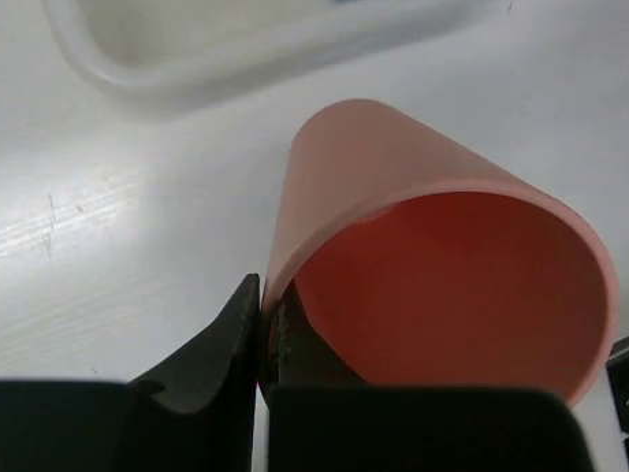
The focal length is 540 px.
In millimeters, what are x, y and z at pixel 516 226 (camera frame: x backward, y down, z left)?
(-175, -3, -65)

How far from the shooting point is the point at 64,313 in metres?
0.402

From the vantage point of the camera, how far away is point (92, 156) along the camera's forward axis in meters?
0.399

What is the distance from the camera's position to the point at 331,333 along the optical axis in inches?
7.73

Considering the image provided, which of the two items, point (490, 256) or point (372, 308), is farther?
point (372, 308)

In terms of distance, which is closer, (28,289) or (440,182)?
(440,182)

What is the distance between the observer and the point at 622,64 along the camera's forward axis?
52.6cm

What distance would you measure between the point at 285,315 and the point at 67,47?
238 mm

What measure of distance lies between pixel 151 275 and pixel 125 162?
0.090 meters

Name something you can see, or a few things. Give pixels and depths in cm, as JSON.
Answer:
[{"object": "red cup", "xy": [442, 259], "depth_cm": 21.0}]

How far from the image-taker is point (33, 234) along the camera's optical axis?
391 millimetres

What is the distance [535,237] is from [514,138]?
0.366 metres

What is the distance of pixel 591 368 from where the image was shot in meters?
0.139

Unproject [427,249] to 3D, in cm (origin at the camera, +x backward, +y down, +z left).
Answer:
(-21.9, 0.5, -4.5)

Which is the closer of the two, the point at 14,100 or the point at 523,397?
the point at 523,397

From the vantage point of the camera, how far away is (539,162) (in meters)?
0.507

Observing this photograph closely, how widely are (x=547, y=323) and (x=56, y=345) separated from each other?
364mm

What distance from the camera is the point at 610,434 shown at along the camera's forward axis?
54.6cm
